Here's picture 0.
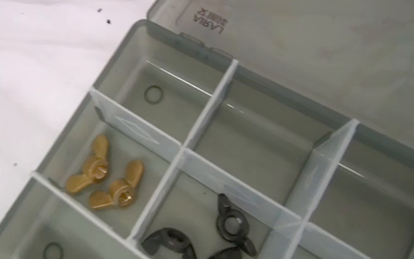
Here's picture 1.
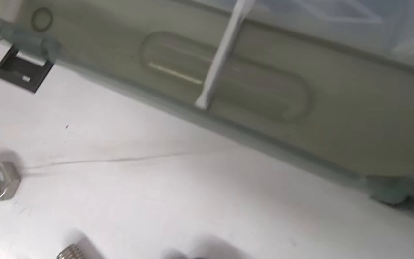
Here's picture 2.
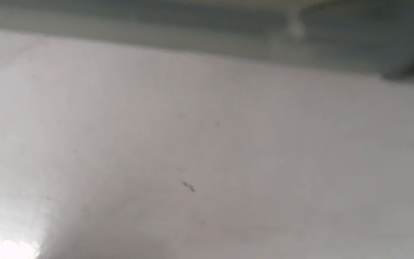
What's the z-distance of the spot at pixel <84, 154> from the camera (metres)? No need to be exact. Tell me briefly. About 0.09 m from the camera.
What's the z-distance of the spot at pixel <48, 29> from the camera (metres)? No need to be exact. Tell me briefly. 0.08 m from the camera.
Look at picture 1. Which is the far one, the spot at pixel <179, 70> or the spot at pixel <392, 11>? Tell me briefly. The spot at pixel <179, 70>, I'd say.
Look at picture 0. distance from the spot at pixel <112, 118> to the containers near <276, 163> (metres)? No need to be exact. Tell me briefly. It's about 0.12 m.
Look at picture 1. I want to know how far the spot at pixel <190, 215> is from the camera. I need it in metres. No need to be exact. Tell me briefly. Roughly 0.19 m.
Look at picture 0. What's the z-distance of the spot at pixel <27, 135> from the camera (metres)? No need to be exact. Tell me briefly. About 0.25 m from the camera.
